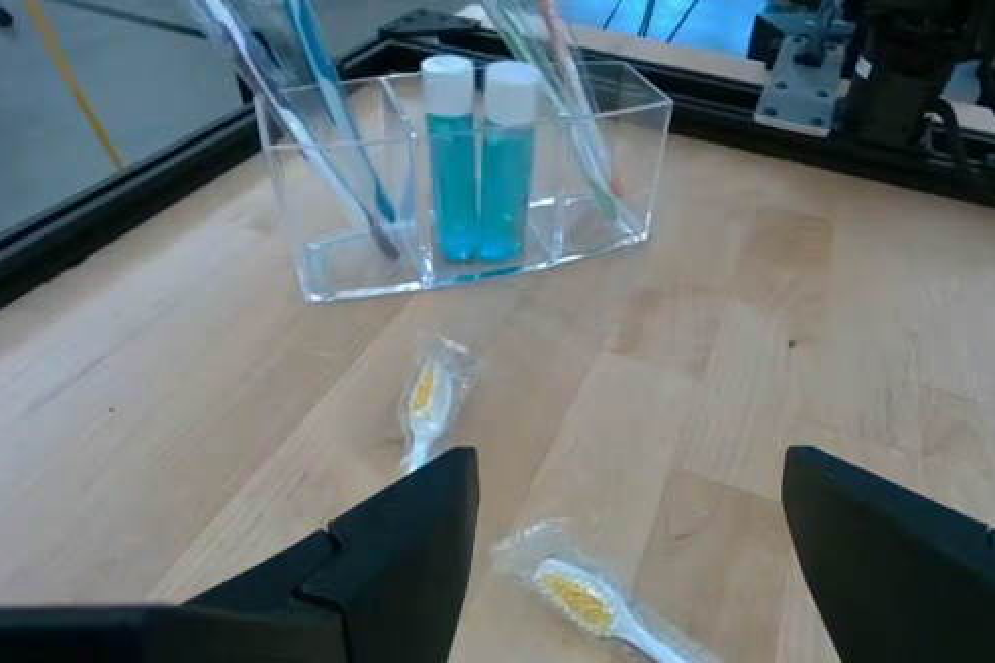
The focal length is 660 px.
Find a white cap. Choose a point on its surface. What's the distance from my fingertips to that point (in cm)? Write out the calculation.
Where the fingertips would meet: pixel (627, 468), depth: about 11.0 cm
White cap: pixel (447, 67), depth: about 27.9 cm
Forward = object depth - fingertip depth = 27.9 - 11.0 = 16.9 cm
Right of the fingertips: about -6.1 cm
Down from the fingertips: about -14.2 cm
Total distance = sqrt(forward^2 + right^2 + down^2) = sqrt(16.9^2 + (-6.1)^2 + (-14.2)^2) = 22.9 cm
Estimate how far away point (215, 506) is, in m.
0.23
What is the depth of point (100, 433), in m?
0.24
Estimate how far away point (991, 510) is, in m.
0.25
